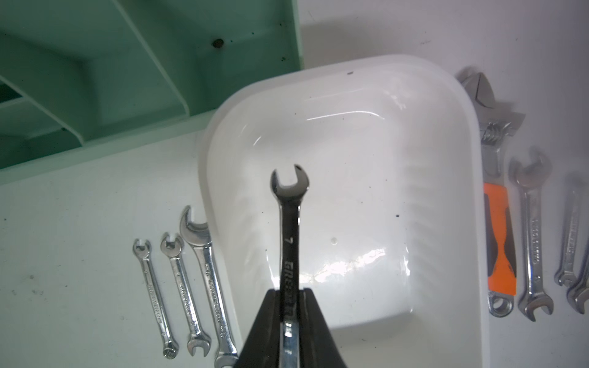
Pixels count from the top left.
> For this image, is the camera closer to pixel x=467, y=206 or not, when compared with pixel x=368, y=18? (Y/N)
Y
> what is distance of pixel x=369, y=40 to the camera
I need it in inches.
6.7
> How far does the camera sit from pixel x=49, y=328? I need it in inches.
8.5
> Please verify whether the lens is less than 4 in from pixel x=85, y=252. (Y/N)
N
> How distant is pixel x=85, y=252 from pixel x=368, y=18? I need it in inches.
12.9
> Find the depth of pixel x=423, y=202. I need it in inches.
7.2
